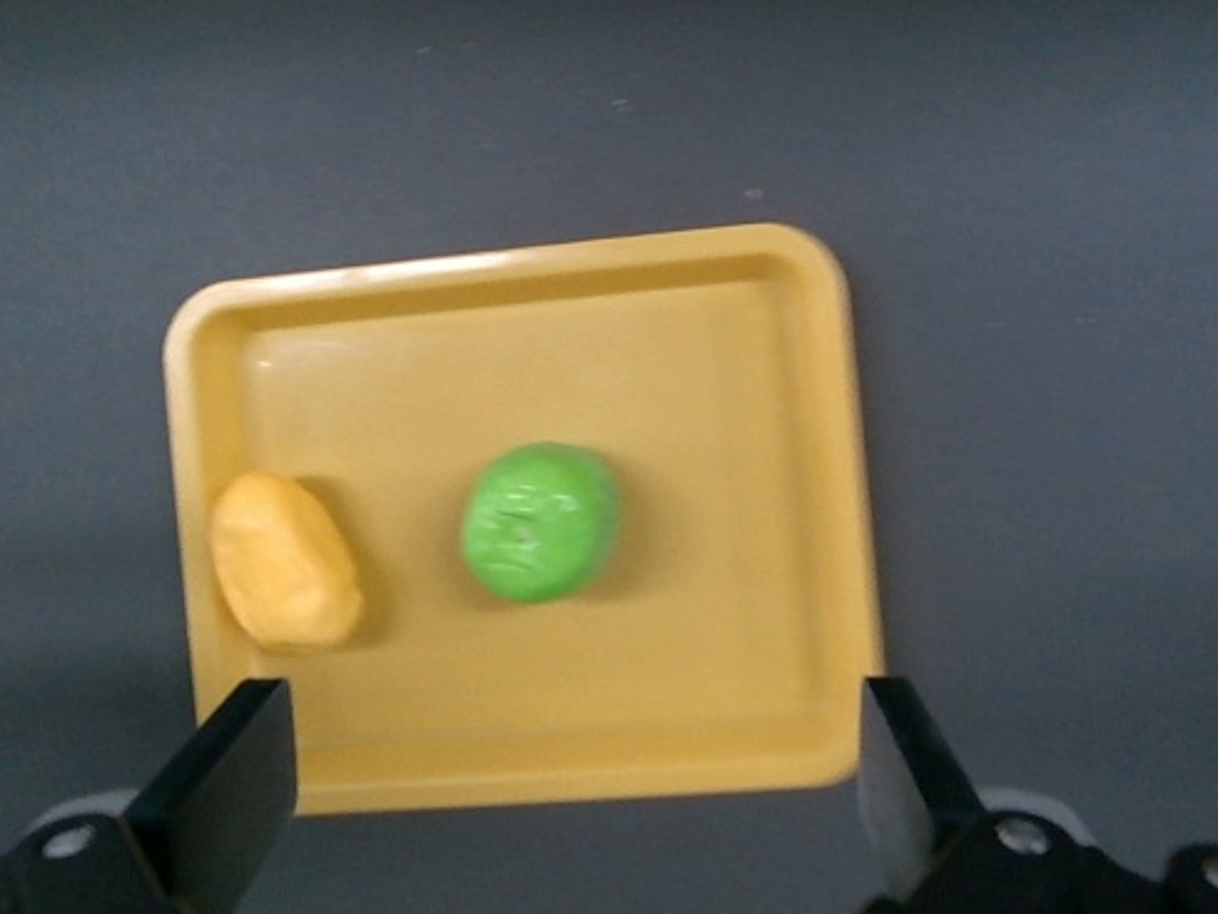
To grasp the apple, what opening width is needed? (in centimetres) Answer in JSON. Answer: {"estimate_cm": 7.1}
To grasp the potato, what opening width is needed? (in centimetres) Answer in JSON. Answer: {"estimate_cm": 6.5}
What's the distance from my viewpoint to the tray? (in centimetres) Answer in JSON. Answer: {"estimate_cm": 47.4}
